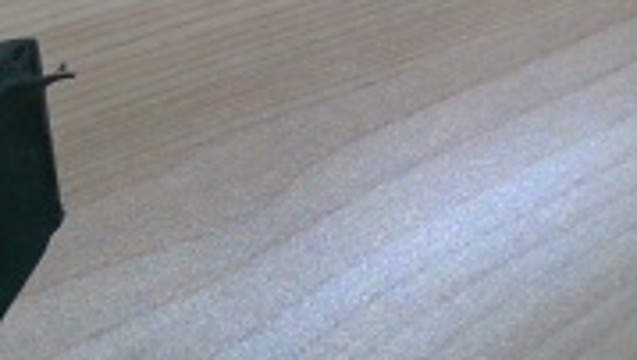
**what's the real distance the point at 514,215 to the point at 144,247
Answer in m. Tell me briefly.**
Best guess: 0.073 m.

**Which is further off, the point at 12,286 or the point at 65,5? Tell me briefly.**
The point at 65,5 lies farther out.

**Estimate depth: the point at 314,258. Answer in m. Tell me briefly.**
Around 0.150 m.

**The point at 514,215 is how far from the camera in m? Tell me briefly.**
Roughly 0.158 m from the viewpoint.

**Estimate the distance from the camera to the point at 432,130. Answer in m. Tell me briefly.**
It's roughly 0.166 m from the lens.

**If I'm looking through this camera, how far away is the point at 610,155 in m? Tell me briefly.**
0.166 m, roughly.

